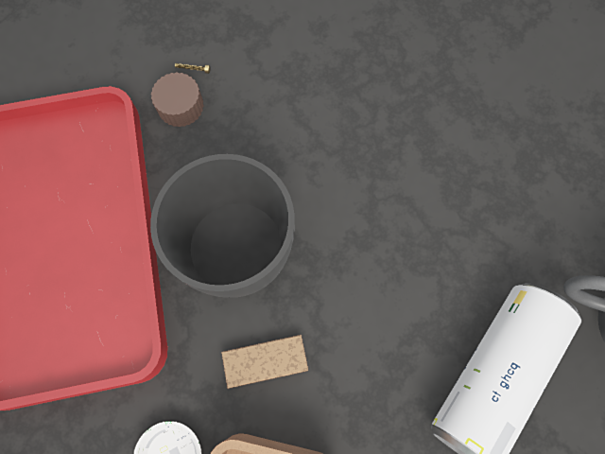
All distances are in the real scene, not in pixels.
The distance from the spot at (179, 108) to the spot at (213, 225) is 109 millimeters.
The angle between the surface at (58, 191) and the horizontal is 0 deg.
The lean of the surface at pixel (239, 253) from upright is 90 deg.
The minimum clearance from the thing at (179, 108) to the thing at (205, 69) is 15 millimeters.
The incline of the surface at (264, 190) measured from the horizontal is 84 deg.
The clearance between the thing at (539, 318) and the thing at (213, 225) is 156 millimeters.
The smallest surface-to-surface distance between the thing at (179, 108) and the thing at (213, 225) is 79 millimeters.
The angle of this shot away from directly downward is 17 deg.
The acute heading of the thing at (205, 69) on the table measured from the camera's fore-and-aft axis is 80 deg.
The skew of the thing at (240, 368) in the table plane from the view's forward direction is 80 deg.
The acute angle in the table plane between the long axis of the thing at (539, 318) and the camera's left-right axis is 55 deg.
